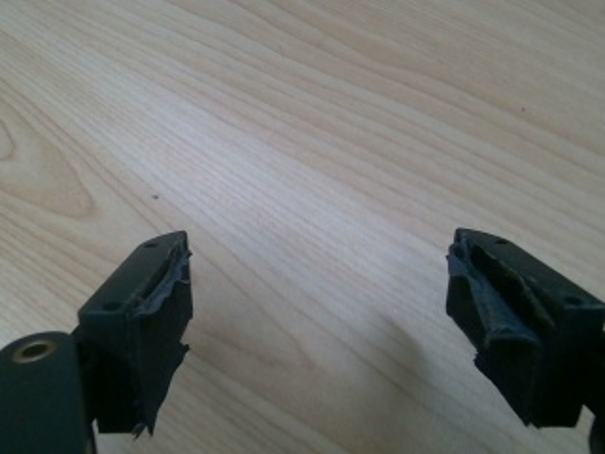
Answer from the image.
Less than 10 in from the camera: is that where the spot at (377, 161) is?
yes
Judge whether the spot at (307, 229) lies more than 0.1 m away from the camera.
yes
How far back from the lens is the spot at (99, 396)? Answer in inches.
Depth: 2.5 in.
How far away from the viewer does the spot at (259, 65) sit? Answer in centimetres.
Somewhere near 16.6 cm.
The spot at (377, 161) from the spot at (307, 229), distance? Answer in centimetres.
It comes to 3.9 cm.
